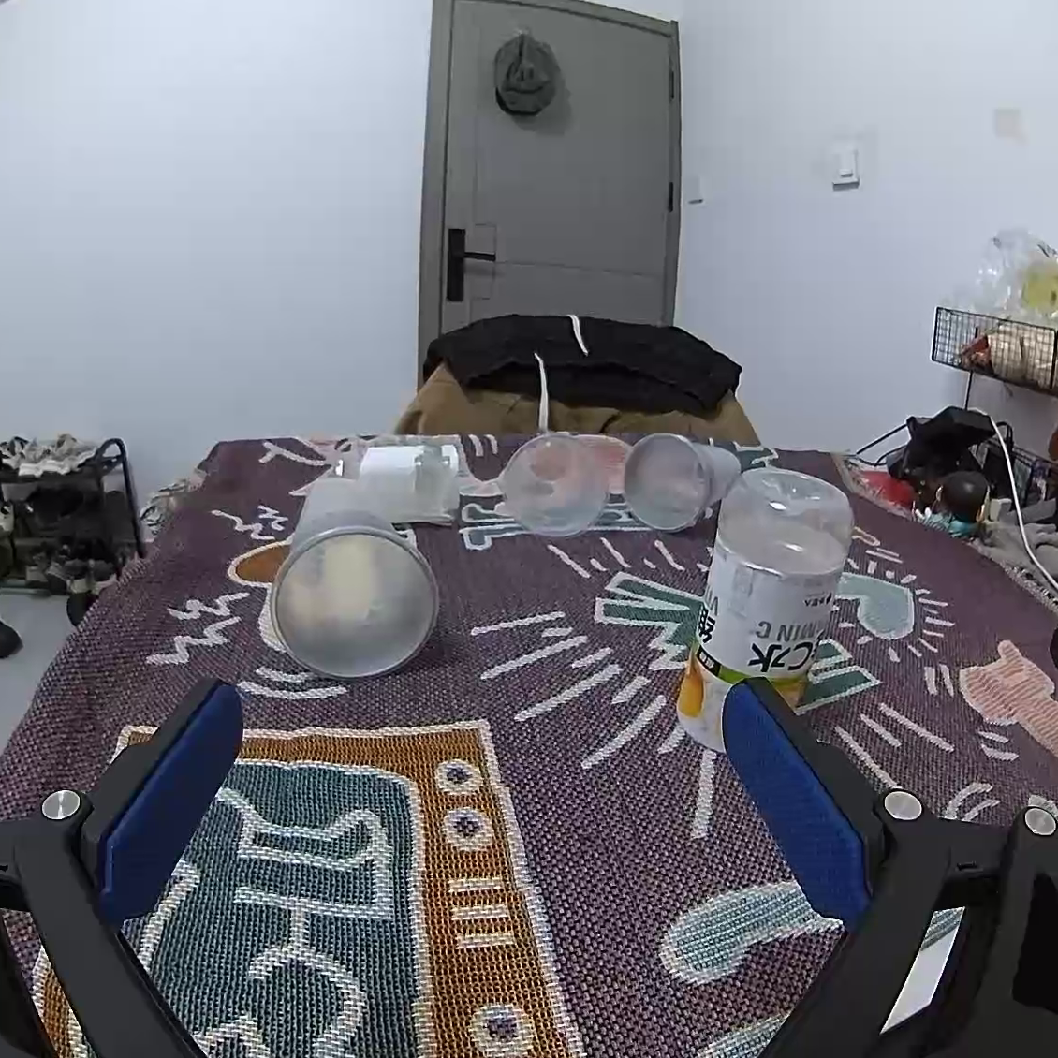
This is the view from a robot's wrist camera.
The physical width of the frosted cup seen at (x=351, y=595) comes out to three inches.
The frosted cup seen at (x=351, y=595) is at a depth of twelve inches.
